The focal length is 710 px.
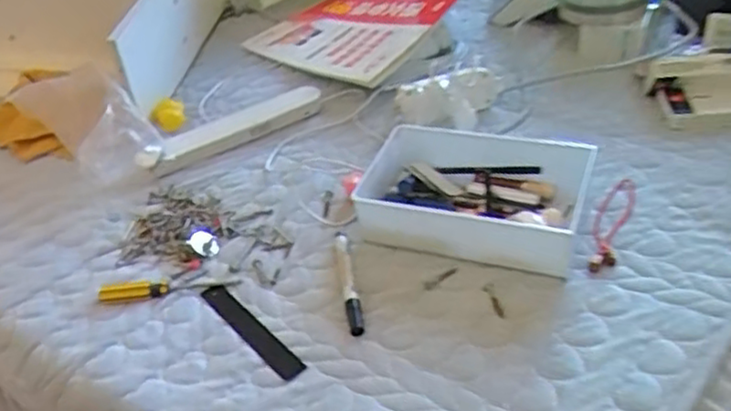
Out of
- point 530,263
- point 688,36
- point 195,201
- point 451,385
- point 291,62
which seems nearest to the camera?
point 451,385

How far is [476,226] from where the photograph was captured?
665 mm

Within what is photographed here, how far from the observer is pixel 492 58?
974 millimetres

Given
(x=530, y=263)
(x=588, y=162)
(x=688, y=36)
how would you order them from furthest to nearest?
1. (x=688, y=36)
2. (x=588, y=162)
3. (x=530, y=263)

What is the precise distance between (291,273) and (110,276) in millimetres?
190

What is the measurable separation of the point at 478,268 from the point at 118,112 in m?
0.451

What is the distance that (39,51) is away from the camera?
3.399ft

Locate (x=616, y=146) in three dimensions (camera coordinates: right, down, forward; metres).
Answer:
(0.293, -0.069, 0.834)

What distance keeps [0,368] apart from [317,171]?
38.9 centimetres

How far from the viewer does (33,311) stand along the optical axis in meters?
0.709

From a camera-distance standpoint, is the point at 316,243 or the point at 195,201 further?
the point at 195,201

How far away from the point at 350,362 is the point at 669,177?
41.4 centimetres

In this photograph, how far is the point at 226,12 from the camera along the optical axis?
120.8 centimetres

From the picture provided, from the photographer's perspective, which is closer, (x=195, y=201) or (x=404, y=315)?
(x=404, y=315)

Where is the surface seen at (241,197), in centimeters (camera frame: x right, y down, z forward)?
(-14.5, -0.9, 83.8)

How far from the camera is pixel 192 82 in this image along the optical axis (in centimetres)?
101.3

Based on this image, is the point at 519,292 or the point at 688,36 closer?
the point at 519,292

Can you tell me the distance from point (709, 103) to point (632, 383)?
436 mm

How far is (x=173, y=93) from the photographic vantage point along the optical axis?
102.8 cm

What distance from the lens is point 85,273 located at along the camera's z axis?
2.459 ft

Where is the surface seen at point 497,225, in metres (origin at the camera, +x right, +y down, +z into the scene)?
(0.121, 0.018, 0.656)

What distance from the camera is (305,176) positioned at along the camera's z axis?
846 millimetres

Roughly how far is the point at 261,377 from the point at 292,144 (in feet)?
1.131
